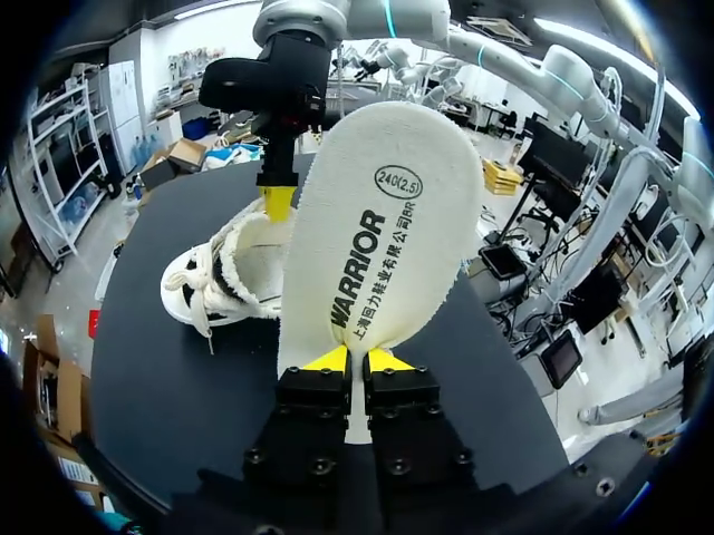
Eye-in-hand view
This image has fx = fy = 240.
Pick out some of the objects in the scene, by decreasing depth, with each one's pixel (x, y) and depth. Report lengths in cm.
black office chair: [508, 122], 420.5 cm
cardboard box: [187, 155], 98.3 cm

